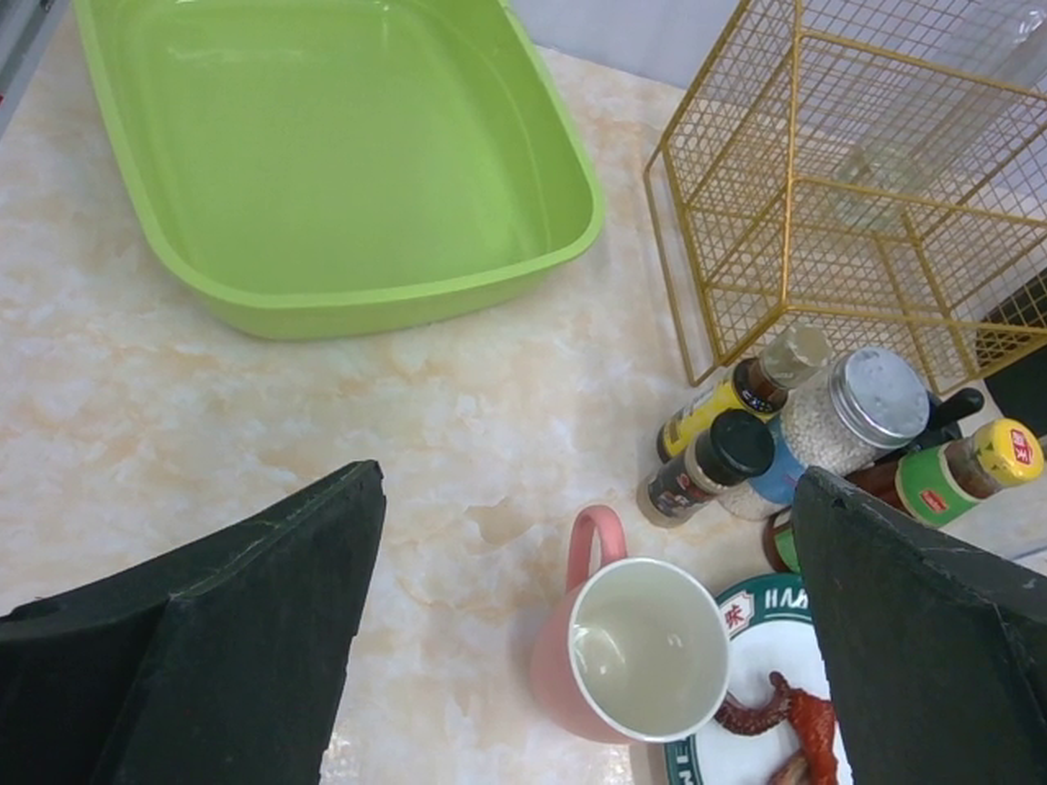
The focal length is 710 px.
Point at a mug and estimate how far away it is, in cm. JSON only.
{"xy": [629, 658], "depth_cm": 39.9}
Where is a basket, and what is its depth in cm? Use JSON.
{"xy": [923, 282], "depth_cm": 68.6}
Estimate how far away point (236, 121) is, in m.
0.495
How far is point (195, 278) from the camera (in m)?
0.351
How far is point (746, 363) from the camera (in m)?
0.415
